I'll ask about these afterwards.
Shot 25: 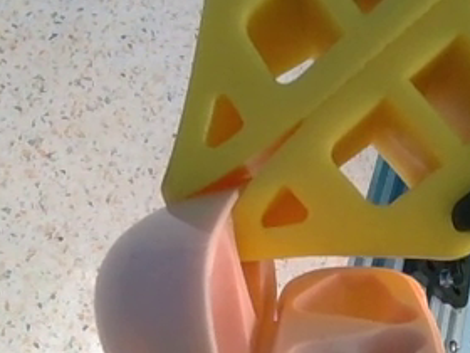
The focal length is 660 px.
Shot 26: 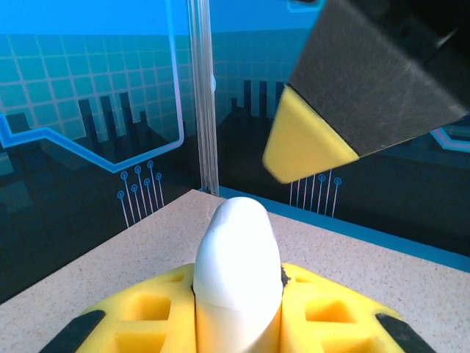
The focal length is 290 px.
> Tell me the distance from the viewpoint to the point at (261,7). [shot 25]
Close to 0.081m.
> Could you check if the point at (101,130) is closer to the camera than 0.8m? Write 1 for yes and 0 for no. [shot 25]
1
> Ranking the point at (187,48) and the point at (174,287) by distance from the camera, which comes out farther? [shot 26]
The point at (187,48) is further away.
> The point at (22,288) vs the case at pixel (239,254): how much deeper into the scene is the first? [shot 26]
I'd say 0.431m.
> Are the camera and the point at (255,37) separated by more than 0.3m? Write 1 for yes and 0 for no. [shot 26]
1
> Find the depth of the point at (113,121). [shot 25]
I'd estimate 0.337m.
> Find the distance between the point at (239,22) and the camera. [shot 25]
0.080m or so.
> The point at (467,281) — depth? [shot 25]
Looks like 0.484m.
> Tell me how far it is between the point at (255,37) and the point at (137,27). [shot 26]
Roughly 0.253m in a straight line.
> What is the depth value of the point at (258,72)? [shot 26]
Roughly 0.663m.
